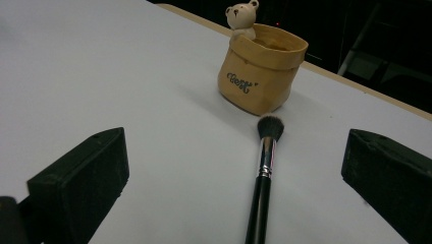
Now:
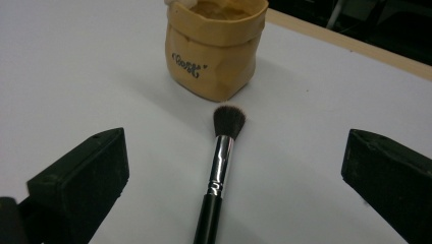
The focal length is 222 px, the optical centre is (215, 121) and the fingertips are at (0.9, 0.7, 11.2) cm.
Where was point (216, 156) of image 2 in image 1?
[264, 150]
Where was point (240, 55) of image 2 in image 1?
[284, 78]
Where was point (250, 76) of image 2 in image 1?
[285, 100]
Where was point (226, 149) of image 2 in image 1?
[271, 147]
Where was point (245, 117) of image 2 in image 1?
[283, 127]
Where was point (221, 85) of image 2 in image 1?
[265, 101]
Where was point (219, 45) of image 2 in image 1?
[271, 68]
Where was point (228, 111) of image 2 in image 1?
[272, 119]
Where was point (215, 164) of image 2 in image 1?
[264, 155]
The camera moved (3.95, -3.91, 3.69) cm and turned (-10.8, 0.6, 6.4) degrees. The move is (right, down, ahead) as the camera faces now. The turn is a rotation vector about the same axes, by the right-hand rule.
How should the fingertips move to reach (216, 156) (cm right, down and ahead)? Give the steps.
In image 1: (264, 150)
Lens distortion: small
Without the rotation = (264, 150) rotated by (10.8, -0.6, -6.4) degrees = (262, 103)
Disparity in y = 103 - 156 = -53 px
Pixels from centre = 103 - 121 = -18 px
Depth = (focal length * move down - pixels from centre * move ahead) / disparity = (222 * (-3.91) - (-18) * 3.69) / (-53) = (-868.02 - (-66.42)) / (-53) = -801.6 / (-53) = 15.1 cm
Right of the camera = (x - centre x) * depth / focal length = (216 - 215) * 15.1 / 222 = 0.1 cm
Down from the camera = (y - centre y) * depth / focal length = (156 - 121) * 15.1 / 222 = 2.4 cm
Offset = (right, down, depth) - fingertips = (0.1, 2.4, 15.1) - (0.9, 0.7, 11.2) = (-0.8, 1.7, 3.9) cm
Is that point where the fingertips would close? no
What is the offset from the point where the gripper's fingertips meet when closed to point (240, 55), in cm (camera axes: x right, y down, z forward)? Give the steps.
In image 1: (284, 78)
Lens distortion: small
Without the rotation = (284, 78) rotated by (10.8, -0.6, -6.4) degrees = (278, 25)
Disparity in x = 278 - 240 = 38 px
Pixels from centre = 278 - 215 = 63 px
Depth = (focal length * move right - pixels from centre * move ahead) / disparity = (222 * 3.95 - 63 * 3.69) / 38 = (876.9 - 232.47) / 38 = 644.43 / 38 = 17.0 cm
Right of the camera = (x - centre x) * depth / focal length = (240 - 215) * 17.0 / 222 = 1.9 cm
Down from the camera = (y - centre y) * depth / focal length = (55 - 121) * 17.0 / 222 = -5.1 cm
Offset = (right, down, depth) - fingertips = (1.9, -5.1, 17.0) - (0.9, 0.7, 11.2) = (1.0, -5.8, 5.8) cm
Is that point where the fingertips would close? no
